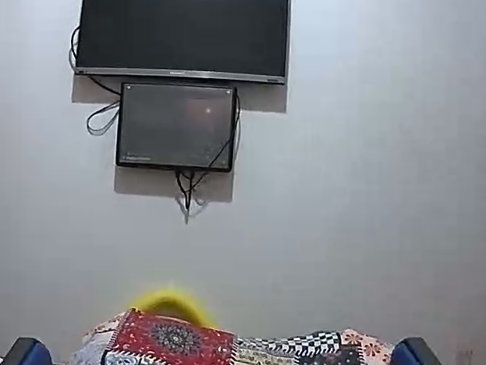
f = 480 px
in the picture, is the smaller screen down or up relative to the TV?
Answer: Down.
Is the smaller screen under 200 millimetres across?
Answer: Nope.
